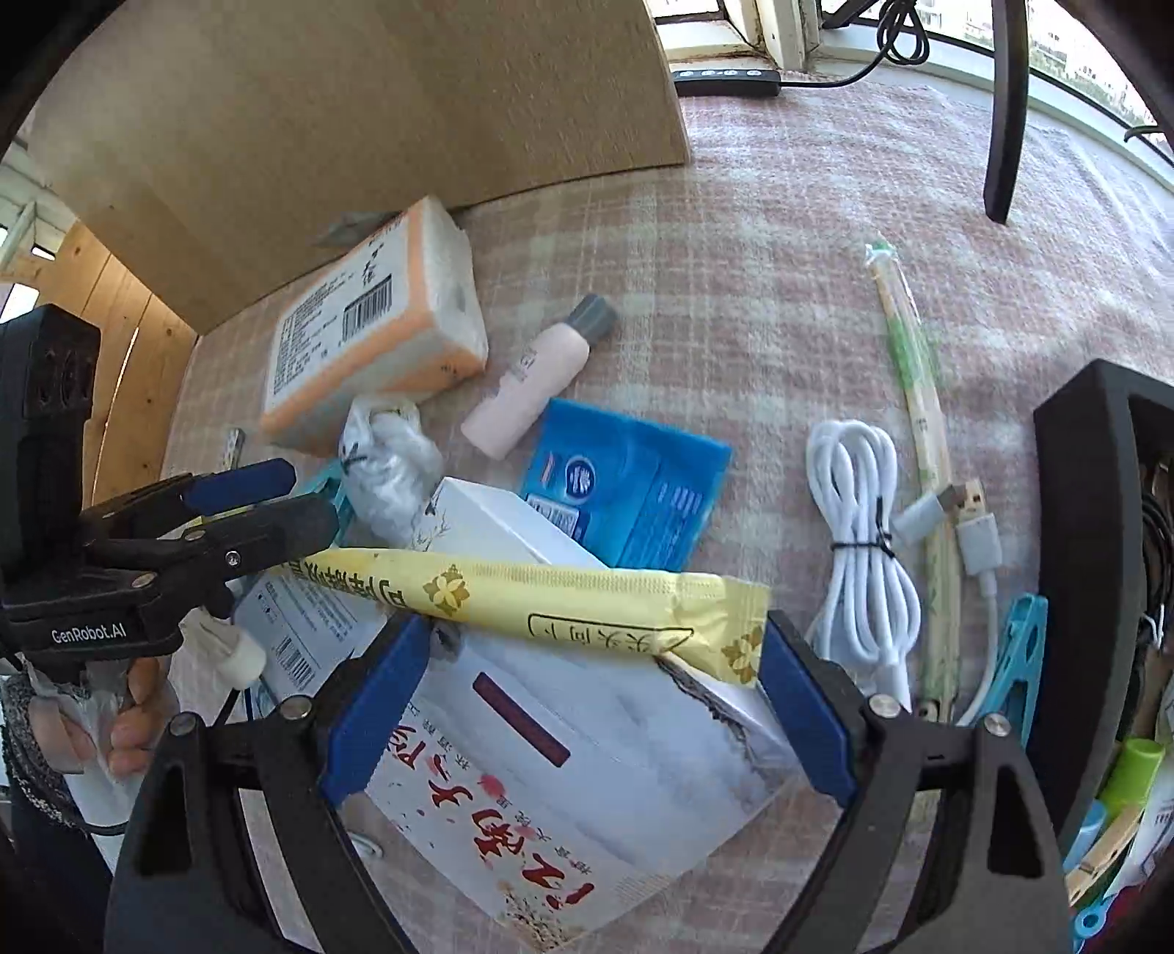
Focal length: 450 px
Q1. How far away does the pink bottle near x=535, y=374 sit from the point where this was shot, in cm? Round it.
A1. Depth: 19 centimeters.

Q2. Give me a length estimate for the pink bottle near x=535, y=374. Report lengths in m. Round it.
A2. It's about 0.09 meters long.

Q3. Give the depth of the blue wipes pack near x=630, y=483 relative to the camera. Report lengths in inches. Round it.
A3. 7 inches or so.

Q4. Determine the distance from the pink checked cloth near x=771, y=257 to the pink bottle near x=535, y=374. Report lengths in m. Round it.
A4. approx 0.12 meters

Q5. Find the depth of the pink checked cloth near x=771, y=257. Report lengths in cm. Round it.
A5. Somewhere near 18 centimeters.

